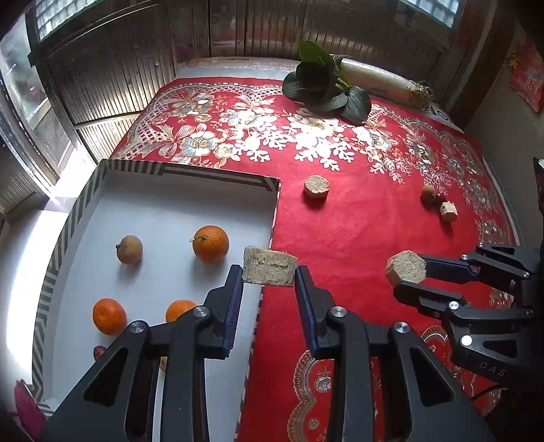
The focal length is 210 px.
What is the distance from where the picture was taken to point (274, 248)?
8.00 inches

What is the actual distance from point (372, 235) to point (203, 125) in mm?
272

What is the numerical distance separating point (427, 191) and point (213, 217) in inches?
11.30

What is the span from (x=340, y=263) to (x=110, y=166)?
0.952ft

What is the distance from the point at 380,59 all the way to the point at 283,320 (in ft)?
2.32

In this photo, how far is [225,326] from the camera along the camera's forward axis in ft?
0.24

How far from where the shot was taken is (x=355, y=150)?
285 mm

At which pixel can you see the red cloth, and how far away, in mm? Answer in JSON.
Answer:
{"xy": [357, 231], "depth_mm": 222}

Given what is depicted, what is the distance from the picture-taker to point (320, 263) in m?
0.20

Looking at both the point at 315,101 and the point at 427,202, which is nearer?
the point at 427,202

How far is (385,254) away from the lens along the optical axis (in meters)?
0.21

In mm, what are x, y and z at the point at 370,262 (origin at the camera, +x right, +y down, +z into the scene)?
(104, 43, 205)

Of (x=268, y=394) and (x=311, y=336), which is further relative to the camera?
(x=268, y=394)

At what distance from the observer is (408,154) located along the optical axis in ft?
0.99

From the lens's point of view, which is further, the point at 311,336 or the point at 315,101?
the point at 315,101

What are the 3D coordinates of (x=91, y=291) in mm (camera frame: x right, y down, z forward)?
(-188, 74, 155)

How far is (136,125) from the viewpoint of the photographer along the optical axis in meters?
0.28

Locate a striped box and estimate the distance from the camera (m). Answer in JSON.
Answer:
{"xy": [215, 172], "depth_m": 0.201}

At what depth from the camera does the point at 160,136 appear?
0.26 meters
